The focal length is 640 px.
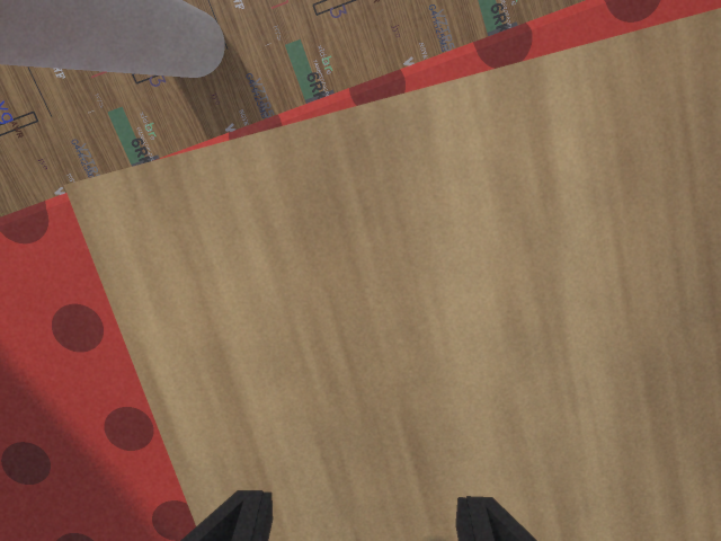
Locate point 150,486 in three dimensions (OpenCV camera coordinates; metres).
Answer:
(-0.058, 0.060, 0.179)

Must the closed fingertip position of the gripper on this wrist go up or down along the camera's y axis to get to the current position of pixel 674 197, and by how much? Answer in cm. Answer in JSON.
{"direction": "up", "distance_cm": 5.9}

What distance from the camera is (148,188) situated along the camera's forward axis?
15.6 centimetres

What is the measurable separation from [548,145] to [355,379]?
0.076 metres

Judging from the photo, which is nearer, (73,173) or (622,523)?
(622,523)

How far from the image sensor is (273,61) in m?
0.888

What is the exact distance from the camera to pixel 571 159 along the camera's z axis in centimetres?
15.6

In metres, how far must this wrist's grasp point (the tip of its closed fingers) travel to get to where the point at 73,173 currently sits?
0.931

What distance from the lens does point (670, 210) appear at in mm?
159

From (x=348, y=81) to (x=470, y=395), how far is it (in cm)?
78.5

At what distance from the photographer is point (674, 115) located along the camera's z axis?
0.153m

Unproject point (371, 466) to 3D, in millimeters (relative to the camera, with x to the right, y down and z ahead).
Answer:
(3, 54, 177)

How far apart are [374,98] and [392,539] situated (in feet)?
0.399

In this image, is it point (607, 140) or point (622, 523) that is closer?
point (607, 140)

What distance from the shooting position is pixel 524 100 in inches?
5.97

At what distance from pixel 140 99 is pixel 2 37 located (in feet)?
1.896

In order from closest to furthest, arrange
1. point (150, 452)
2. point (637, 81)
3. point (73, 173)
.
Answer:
point (637, 81) < point (150, 452) < point (73, 173)

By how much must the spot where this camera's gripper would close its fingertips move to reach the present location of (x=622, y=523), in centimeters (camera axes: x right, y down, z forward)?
(7.4, 3.1, 7.3)

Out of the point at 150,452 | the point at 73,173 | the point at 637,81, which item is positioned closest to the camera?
the point at 637,81

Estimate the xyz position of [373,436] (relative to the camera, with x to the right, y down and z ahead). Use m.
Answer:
(0.004, 0.045, 0.175)

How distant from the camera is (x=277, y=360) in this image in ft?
0.553

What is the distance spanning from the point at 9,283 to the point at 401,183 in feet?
0.333

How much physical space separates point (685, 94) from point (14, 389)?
0.604ft

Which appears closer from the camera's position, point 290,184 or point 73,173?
point 290,184

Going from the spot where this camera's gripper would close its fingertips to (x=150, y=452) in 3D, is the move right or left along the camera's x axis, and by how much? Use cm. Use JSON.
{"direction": "left", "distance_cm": 5.8}

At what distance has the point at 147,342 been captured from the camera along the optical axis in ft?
0.547

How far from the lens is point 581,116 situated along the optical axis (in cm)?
15.3
